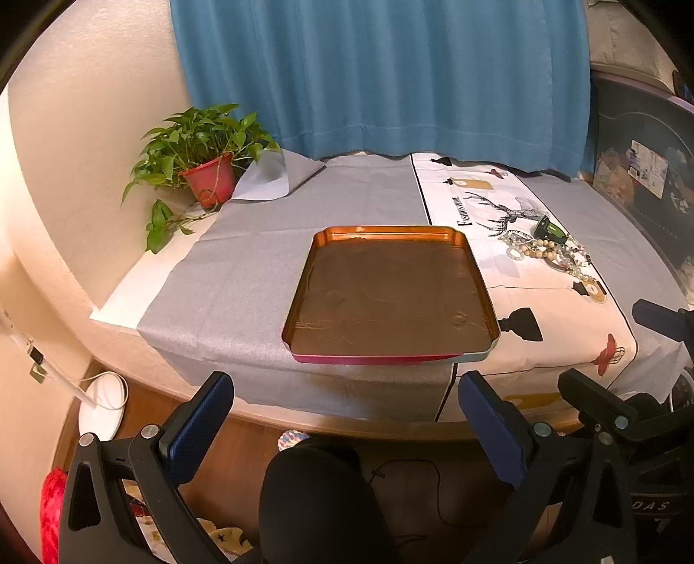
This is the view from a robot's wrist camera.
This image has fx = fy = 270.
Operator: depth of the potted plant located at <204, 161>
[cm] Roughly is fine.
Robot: Roughly 58 cm.
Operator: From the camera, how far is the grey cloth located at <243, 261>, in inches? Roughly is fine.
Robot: Roughly 18 in.
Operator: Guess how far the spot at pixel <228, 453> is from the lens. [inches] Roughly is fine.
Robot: Roughly 27 in.
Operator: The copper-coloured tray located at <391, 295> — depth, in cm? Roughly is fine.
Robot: Roughly 35 cm.
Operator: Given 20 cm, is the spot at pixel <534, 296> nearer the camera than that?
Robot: No.
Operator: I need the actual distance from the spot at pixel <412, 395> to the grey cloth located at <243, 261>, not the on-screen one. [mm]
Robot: Roughly 355 mm.
